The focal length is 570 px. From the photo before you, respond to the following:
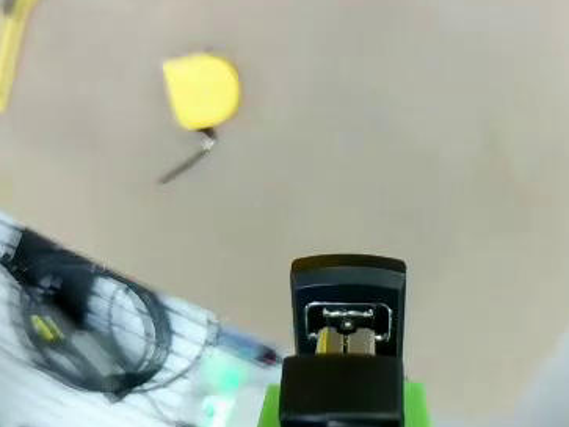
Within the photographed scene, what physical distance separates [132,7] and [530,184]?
0.39 metres

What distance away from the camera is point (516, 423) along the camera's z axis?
1618 millimetres

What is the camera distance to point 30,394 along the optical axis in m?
0.80

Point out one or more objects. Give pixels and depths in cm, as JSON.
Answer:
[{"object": "dark navy-black desk stapler", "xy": [347, 311], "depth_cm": 14.1}]

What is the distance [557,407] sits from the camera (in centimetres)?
158.5

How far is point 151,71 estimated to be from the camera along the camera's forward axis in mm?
490

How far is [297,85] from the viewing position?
1.573ft

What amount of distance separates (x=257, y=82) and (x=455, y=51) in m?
0.17

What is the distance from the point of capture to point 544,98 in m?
0.46

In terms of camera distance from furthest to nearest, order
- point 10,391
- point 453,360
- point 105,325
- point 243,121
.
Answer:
1. point 10,391
2. point 105,325
3. point 453,360
4. point 243,121

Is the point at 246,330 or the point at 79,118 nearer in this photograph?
the point at 79,118

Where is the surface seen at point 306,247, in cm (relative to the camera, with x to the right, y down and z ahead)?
(2.0, 3.1, 52.3)

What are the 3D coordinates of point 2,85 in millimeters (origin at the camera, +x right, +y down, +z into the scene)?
(-278, -127, 504)

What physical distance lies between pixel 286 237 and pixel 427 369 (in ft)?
0.65

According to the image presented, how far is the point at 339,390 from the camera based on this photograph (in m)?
0.11

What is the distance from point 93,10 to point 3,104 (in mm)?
132

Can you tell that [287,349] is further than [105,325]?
No

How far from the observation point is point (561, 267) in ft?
1.64
